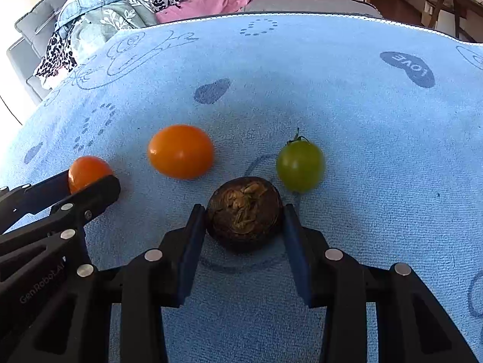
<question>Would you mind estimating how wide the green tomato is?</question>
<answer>Approx. 2.8 centimetres.</answer>
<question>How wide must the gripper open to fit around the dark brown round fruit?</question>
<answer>Approx. 3.8 centimetres.</answer>
